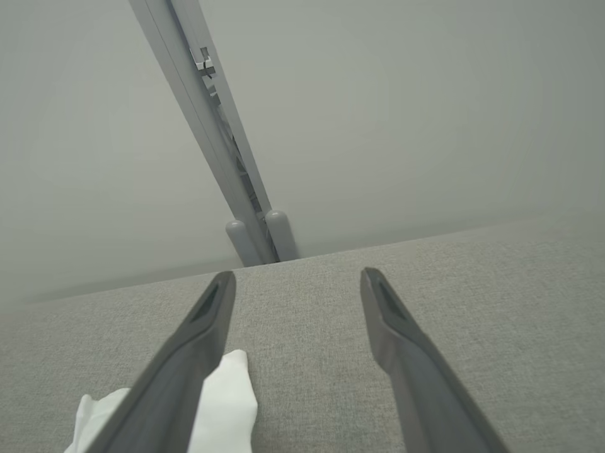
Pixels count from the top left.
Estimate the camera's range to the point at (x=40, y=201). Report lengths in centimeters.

Approximately 49.5 cm.

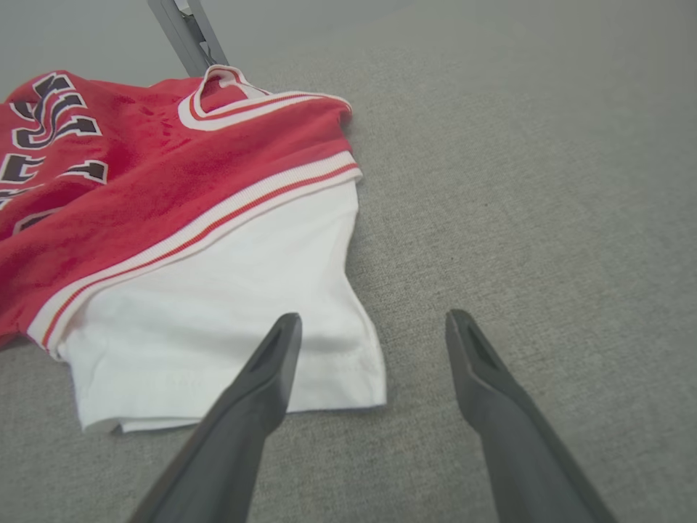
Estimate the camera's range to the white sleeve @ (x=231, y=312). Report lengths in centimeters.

Approximately 13.4 cm.

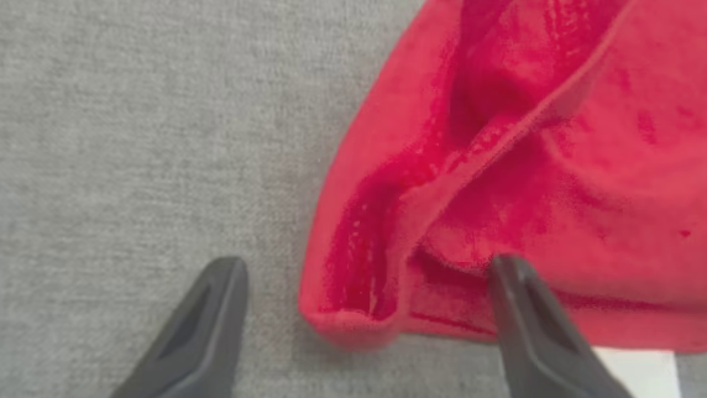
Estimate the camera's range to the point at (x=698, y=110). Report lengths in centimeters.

Approximately 13.2 cm.

